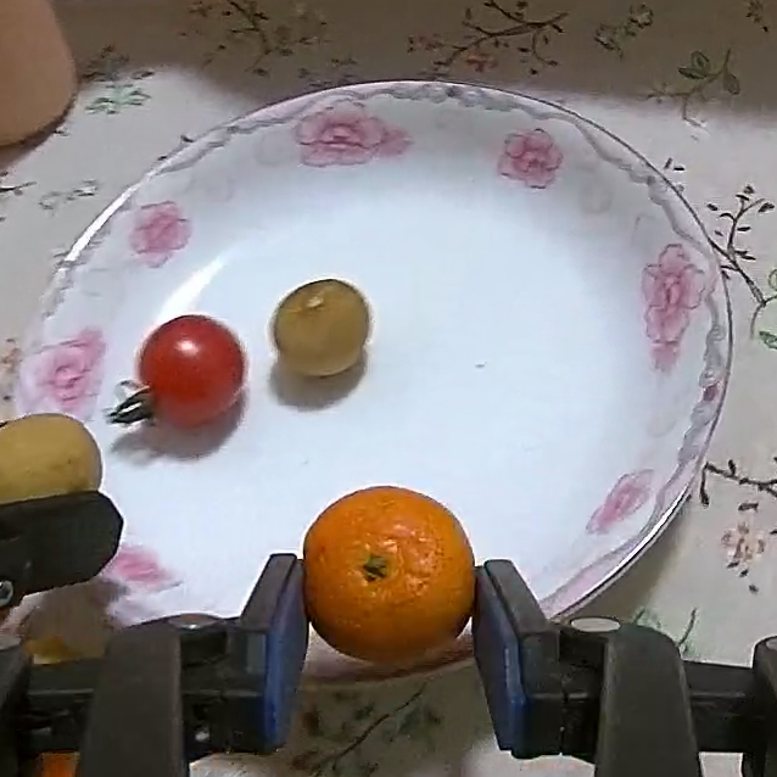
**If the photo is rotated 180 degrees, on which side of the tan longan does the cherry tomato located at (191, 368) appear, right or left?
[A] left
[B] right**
B

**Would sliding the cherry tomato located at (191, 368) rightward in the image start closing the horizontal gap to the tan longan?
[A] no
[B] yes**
B

